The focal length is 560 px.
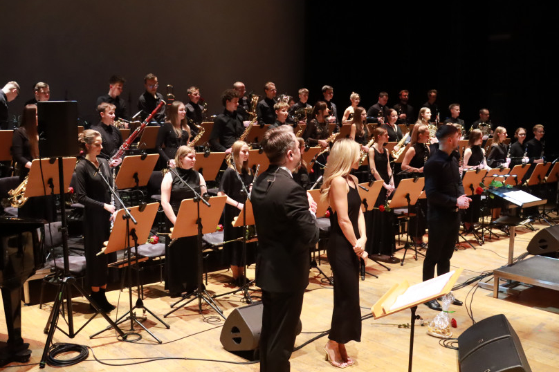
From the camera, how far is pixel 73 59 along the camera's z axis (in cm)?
1010

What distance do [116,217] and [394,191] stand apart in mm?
3818

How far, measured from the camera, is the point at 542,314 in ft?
19.3

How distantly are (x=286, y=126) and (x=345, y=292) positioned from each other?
1.43 meters

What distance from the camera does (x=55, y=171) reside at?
580 centimetres

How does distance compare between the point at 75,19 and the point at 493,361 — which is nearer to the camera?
the point at 493,361

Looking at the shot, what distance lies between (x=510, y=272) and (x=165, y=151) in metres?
4.60

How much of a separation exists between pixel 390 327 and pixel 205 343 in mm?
1807

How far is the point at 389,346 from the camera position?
4.98 meters

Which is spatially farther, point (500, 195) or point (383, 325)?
point (500, 195)

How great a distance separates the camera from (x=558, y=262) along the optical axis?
22.2 ft

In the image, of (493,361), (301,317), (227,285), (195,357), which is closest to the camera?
(493,361)

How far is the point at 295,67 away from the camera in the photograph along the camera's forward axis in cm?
1408

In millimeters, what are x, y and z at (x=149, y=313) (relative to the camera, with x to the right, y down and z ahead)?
(-1364, 1334, 5754)

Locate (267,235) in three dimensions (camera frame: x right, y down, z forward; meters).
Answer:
(-0.08, 0.32, 3.62)

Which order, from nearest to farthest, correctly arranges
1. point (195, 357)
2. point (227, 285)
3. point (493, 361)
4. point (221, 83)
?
point (493, 361), point (195, 357), point (227, 285), point (221, 83)

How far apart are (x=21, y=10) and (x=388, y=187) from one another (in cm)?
682

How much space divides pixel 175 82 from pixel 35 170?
625 centimetres

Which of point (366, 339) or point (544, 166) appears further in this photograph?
point (544, 166)

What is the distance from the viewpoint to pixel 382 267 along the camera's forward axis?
749cm

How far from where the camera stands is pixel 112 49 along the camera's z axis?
10.6m

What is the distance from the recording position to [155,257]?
614cm

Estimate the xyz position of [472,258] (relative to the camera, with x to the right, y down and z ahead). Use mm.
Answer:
(2770, 1048, 8035)
